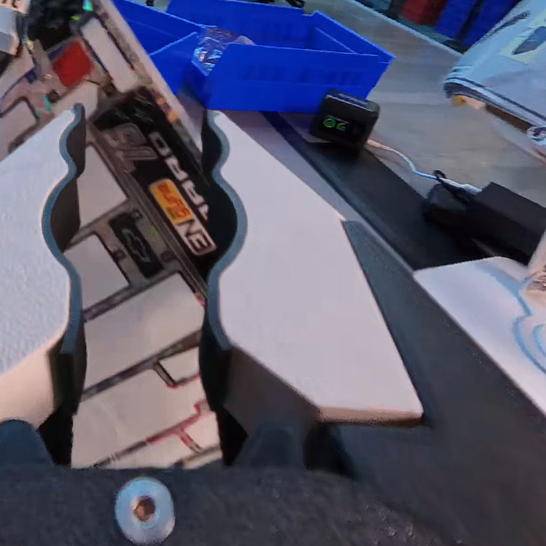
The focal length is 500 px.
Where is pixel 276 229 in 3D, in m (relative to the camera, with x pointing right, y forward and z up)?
(0.000, 0.094, 0.008)

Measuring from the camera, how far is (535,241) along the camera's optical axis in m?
0.577

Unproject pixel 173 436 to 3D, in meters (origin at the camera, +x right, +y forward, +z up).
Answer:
(-0.035, 0.179, -0.052)

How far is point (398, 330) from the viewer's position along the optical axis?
0.272ft

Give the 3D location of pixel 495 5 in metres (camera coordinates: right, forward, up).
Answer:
(1.808, 4.369, 2.262)

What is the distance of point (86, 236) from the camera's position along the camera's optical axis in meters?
0.149

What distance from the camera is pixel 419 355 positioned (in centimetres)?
8.0

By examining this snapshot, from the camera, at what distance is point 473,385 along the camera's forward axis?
0.258ft

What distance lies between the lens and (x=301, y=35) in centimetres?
86.8

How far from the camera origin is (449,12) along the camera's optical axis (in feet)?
15.314

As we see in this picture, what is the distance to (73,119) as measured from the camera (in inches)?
4.35

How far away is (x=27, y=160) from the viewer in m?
0.096

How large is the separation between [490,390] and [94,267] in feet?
0.365
